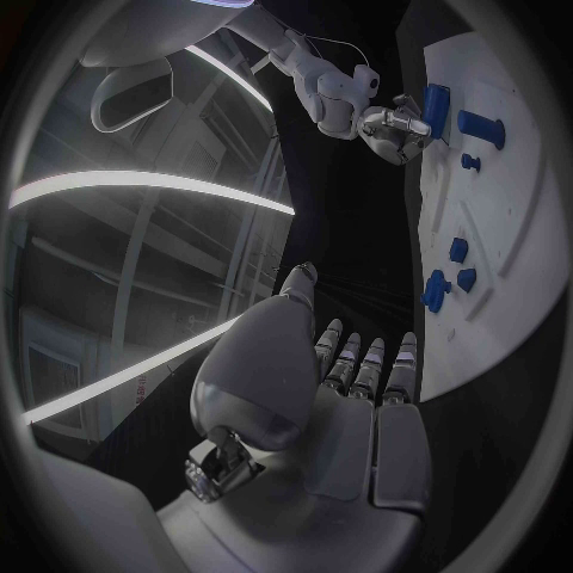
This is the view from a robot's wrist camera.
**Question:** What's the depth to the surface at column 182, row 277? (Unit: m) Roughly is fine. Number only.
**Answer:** 2.1

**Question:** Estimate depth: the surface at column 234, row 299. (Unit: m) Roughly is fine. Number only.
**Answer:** 3.2

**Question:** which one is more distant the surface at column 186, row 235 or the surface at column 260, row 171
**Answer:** surface at column 260, row 171

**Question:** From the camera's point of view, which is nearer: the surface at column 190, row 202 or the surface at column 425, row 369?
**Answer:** surface at column 425, row 369

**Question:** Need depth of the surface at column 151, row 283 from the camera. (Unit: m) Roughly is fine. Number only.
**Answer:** 1.7

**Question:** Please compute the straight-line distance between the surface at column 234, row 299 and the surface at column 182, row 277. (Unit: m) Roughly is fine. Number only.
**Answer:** 1.2

